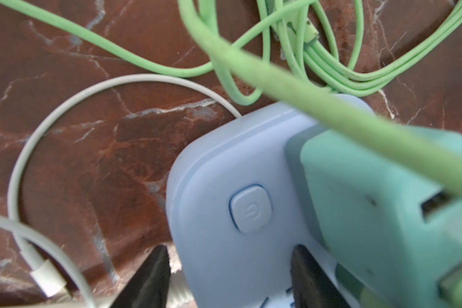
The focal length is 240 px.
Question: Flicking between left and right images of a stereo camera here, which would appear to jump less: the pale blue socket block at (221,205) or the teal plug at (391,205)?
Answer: the pale blue socket block

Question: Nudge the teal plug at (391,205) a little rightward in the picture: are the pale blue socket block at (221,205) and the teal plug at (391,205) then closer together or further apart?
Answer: further apart

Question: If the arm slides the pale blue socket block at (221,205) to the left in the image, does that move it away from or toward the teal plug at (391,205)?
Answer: away from

